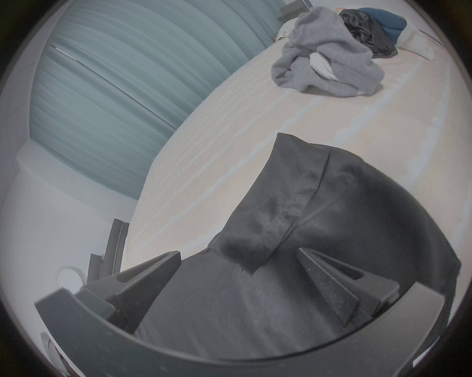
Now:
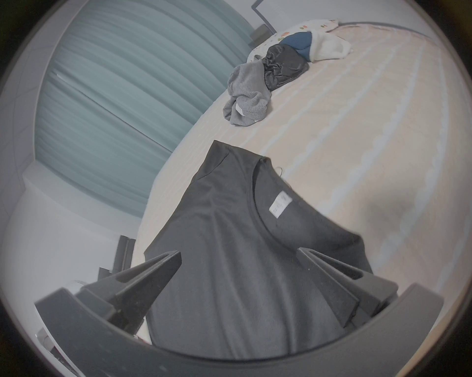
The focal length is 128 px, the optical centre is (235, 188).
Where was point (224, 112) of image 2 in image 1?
[274, 70]
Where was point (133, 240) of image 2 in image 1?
[127, 224]
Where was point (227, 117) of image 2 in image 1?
[278, 79]
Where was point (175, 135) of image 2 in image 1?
[181, 109]
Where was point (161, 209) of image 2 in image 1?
[155, 211]
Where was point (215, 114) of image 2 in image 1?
[241, 82]
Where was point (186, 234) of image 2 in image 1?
[206, 307]
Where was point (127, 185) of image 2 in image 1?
[124, 165]
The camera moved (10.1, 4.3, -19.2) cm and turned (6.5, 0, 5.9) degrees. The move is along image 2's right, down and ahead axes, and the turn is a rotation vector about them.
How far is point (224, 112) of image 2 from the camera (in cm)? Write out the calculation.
In image 1: (274, 70)
Lens distortion: too large to triangulate
Estimated depth ≈ 42.2 cm
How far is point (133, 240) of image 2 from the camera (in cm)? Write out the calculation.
In image 1: (127, 224)
Lens distortion: too large to triangulate
Estimated depth ≈ 183.0 cm
